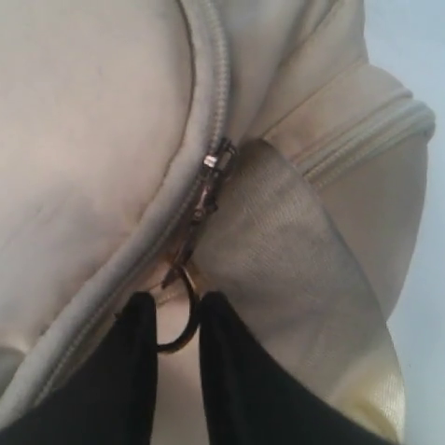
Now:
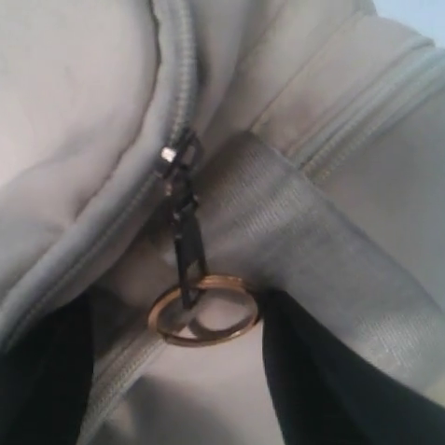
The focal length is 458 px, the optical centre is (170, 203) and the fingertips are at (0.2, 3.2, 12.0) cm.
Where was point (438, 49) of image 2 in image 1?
[415, 102]
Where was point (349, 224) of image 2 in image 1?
[334, 228]
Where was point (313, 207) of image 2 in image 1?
[310, 208]
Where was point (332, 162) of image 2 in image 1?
[326, 177]
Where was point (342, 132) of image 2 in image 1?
[337, 153]
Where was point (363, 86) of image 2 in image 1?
[357, 120]
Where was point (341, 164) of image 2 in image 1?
[333, 179]
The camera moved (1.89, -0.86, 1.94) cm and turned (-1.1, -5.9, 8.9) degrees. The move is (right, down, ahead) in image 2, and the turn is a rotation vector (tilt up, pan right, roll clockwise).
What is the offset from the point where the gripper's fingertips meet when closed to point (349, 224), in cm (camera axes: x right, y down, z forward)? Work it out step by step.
Same point in image 1: (334, 228)
Lens distortion: small
Corrected for the turn = (334, 228) rotated by (1.1, 5.9, -8.9) degrees = (391, 190)
Disparity in x = 391 - 349 = 42 px
Pixels from centre = 391 - 170 = 221 px
Depth = (focal length · move right - pixels from centre · move ahead) / disparity = (458 · 1.89 - 221 · 1.94) / 42 = (865.62 - 428.74) / 42 = 436.88 / 42 = 10.4 cm
Right of the camera = (x - centre x) · depth / focal length = (349 - 170) · 10.4 / 458 = 4.1 cm
Down from the camera = (y - centre y) · depth / focal length = (224 - 203) · 10.4 / 458 = 0.5 cm
From the fingertips = (right, down, depth) - fingertips = (4.1, 0.5, 10.4) - (0.2, 3.2, 12.0) = (3.9, -2.7, -1.6) cm
Would closing now pinch that exact spot? no
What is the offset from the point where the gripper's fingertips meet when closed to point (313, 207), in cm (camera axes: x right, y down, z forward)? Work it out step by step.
Same point in image 1: (310, 208)
Lens distortion: small
Corrected for the turn = (310, 208) rotated by (1.1, 5.9, -8.9) degrees = (362, 173)
Disparity in x = 362 - 313 = 49 px
Pixels from centre = 362 - 170 = 192 px
Depth = (focal length · move right - pixels from centre · move ahead) / disparity = (458 · 1.89 - 192 · 1.94) / 49 = (865.62 - 372.48) / 49 = 493.14 / 49 = 10.1 cm
Right of the camera = (x - centre x) · depth / focal length = (313 - 170) · 10.1 / 458 = 3.2 cm
Down from the camera = (y - centre y) · depth / focal length = (207 - 203) · 10.1 / 458 = 0.1 cm
From the fingertips = (right, down, depth) - fingertips = (3.2, 0.1, 10.1) - (0.2, 3.2, 12.0) = (3.0, -3.1, -1.9) cm
Would closing now pinch that exact spot? no
